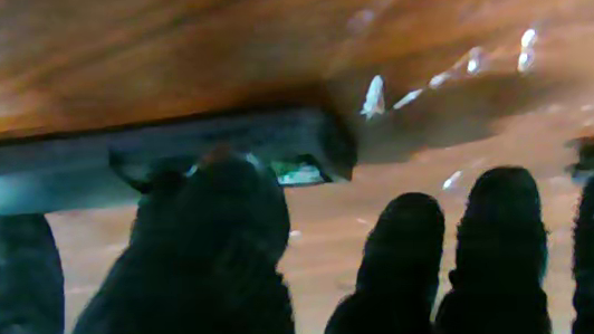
1. Is the remote control at (x=107, y=155) in excess of 3.2 inches from the lens?
yep
2. Give the 3D distance separating the remote control at (x=107, y=155) and the point at (x=414, y=21). I need it in inches. Round it. Tell me briefly.
approx 3 inches
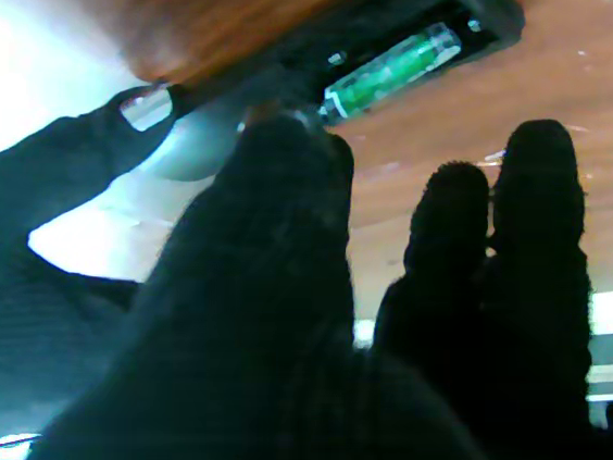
3. Is the remote at (x=400, y=36) in excess of 8 inches from the lens?
nope
4. Give the 3D distance separating the point at (x=13, y=50) and the remote at (x=400, y=36). I need it in inches. Round it. Tell me briefly.
approx 4 inches
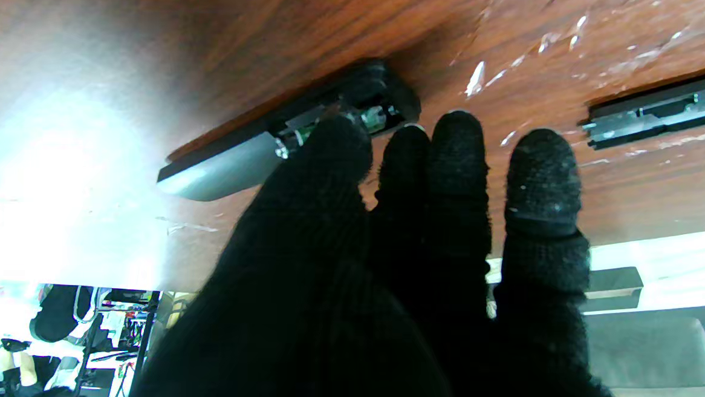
5. Is the detached black cover at (x=659, y=108) in excess of 3 inches from the lens?
yep
6. Give the 3D distance separating the detached black cover at (x=659, y=108) and the point at (x=163, y=120). I need it in inches. Round it. Tell me briefly.
approx 9 inches
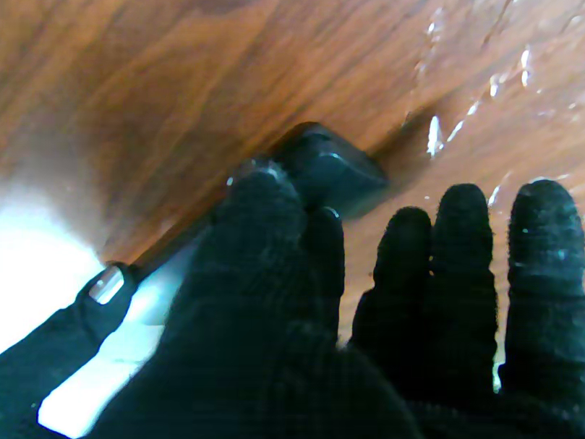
7. Is the remote control at (x=332, y=167) in excess of 9 inches from the lens?
nope
8. Give the 3D distance separating the point at (x=191, y=47) and the point at (x=278, y=65). I need it in inches. Round it. Tell me briefly.
approx 1 inch
